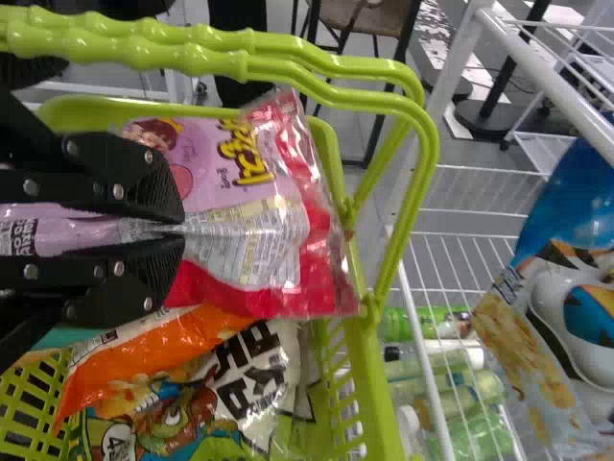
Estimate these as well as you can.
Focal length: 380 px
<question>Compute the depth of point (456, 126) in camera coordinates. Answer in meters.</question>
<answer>About 2.090 m</answer>
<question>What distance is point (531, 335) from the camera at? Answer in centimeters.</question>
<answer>About 35.3 cm</answer>
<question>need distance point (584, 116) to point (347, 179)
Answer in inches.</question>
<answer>About 56.4 in</answer>
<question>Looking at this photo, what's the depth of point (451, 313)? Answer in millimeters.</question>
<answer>About 667 mm</answer>
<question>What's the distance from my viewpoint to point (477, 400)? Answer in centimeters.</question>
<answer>About 59.0 cm</answer>
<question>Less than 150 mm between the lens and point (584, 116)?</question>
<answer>No</answer>
